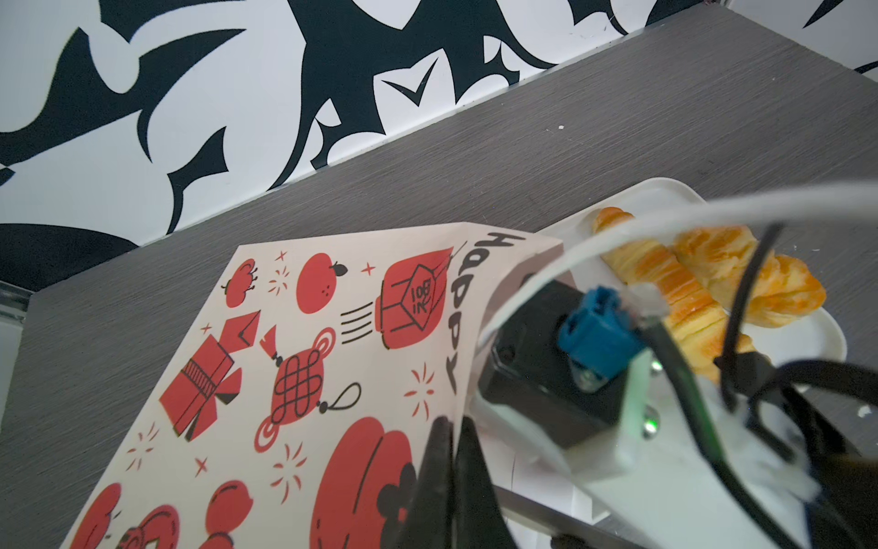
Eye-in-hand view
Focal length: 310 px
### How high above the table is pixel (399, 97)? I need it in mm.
31 mm

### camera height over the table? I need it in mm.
301 mm

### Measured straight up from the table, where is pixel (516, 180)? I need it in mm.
0 mm

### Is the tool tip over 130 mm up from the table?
Yes

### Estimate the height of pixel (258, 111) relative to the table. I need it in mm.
80 mm

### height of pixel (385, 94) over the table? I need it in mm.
43 mm

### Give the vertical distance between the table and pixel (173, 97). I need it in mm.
122 mm

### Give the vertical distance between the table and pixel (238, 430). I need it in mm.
95 mm

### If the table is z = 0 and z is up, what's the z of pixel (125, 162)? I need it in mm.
80 mm

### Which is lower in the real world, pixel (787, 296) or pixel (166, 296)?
Pixel (166, 296)

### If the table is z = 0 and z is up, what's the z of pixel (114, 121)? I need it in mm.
120 mm

